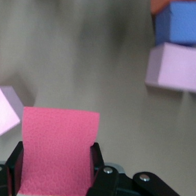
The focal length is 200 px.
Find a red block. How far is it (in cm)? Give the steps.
Location: (58, 153)
Edges: (56, 195), (61, 109)
Apparent span = sqrt((61 - 56)**2 + (195 - 109)**2) = 86 px
Actual span ~ 6.0 cm
Distance from the camera = focal length * actual span / apparent span = 200 * 6.0 / 86 = 14.0 cm
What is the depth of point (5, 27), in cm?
36.5
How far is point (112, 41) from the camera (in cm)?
35.6
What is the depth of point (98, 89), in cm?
35.8
